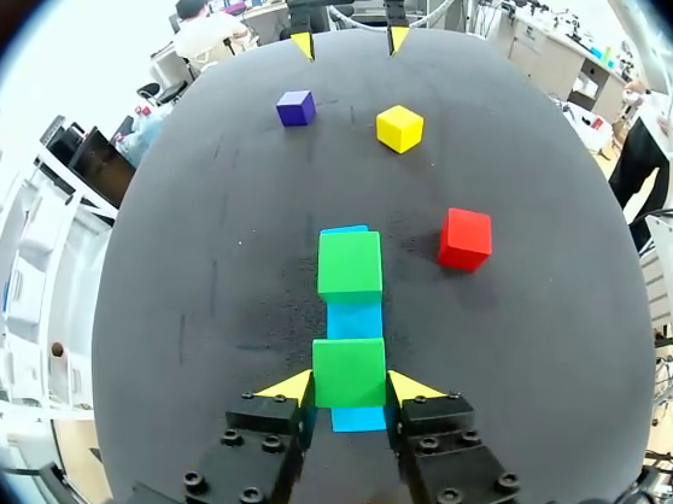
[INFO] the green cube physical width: 3 centimeters
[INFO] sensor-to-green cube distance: 10 centimeters
